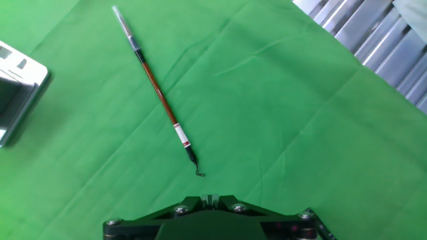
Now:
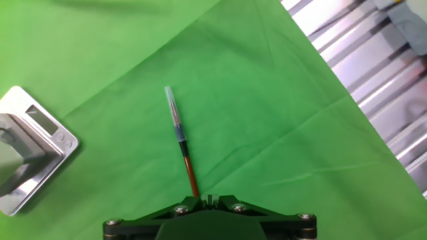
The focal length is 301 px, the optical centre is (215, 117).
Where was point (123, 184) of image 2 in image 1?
[95, 100]
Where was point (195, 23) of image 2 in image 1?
out of view
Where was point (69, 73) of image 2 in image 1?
[28, 15]
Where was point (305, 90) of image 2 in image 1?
out of view
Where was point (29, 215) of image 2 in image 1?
[16, 147]
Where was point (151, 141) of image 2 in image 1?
[111, 58]
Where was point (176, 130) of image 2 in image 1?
[130, 41]
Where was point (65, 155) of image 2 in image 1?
[37, 85]
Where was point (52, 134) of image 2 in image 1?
[22, 68]
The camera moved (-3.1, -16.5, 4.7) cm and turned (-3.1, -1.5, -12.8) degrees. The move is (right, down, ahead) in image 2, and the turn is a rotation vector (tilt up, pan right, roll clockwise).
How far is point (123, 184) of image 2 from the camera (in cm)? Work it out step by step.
In image 1: (95, 100)
Lens distortion: small
With the camera's turn undone = (95, 100) rotated by (3.1, 1.5, 12.8) degrees = (112, 59)
Shift in y = 59 - 184 = -125 px
Pixels from centre = 59 - 117 = -58 px
Depth = (focal length * move down - pixels from centre * move ahead) / shift = (301 * (-16.5) - (-58) * 4.7) / (-125) = (-4966.5 - (-272.6)) / (-125) = -4693.9 / (-125) = 37.6 cm
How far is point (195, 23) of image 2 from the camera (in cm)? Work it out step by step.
In image 1: out of view, so can't triangulate
Depth ~ 37.1 cm
